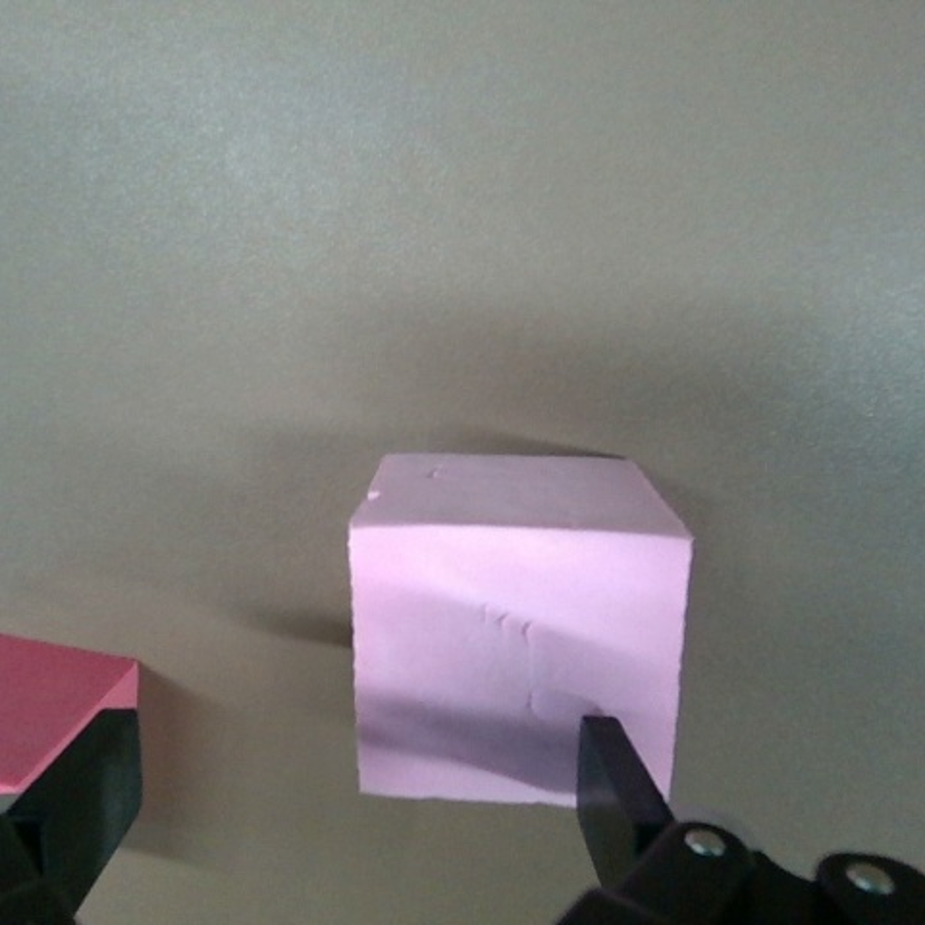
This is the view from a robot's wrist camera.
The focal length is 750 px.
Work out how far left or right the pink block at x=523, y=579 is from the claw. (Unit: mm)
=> 32 right
